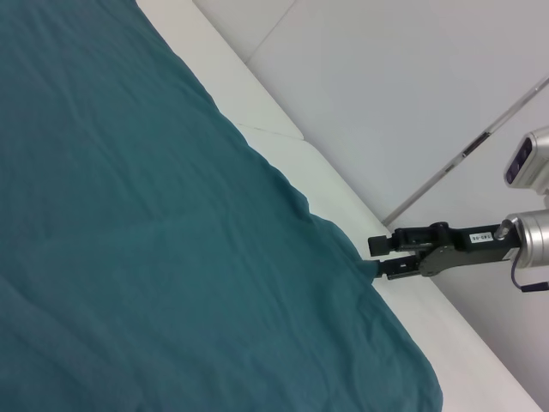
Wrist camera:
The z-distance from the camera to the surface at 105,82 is 481mm.
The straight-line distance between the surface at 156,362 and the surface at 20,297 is 77mm.
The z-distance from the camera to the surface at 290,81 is 895mm.
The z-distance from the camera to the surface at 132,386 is 261mm.
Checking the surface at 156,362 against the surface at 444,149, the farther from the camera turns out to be the surface at 444,149.
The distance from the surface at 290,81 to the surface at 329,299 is 519mm.
